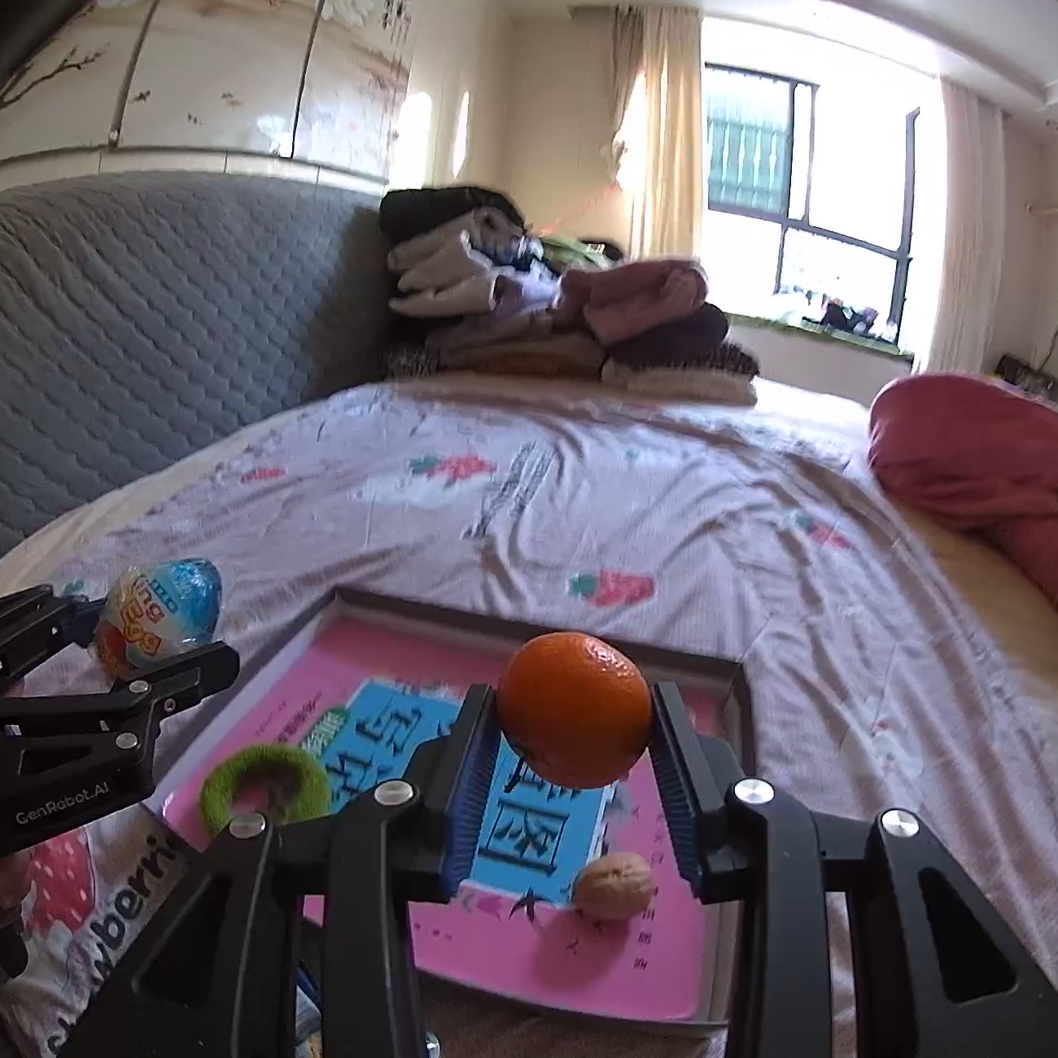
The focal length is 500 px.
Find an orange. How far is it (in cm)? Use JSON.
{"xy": [574, 709], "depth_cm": 10.3}
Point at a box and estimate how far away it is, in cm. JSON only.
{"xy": [731, 692], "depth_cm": 30.7}
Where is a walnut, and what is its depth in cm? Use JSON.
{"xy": [613, 885], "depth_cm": 17.6}
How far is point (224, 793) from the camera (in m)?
0.194
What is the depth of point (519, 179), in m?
2.149
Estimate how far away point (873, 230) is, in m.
2.379
